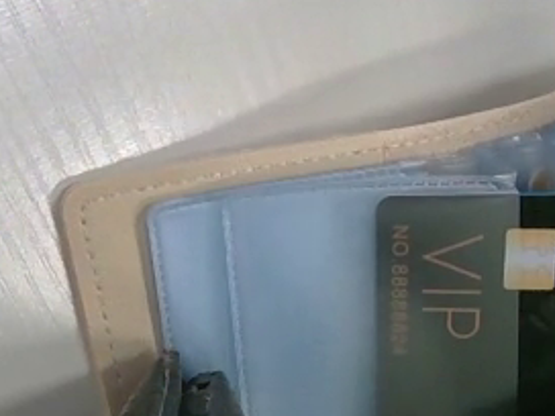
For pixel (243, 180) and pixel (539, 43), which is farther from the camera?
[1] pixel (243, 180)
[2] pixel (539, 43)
2
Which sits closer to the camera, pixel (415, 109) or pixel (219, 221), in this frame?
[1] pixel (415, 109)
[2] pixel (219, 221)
2
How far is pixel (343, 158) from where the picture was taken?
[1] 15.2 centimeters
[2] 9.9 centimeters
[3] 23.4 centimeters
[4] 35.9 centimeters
1
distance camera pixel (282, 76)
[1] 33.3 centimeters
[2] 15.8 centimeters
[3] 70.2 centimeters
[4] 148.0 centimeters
2
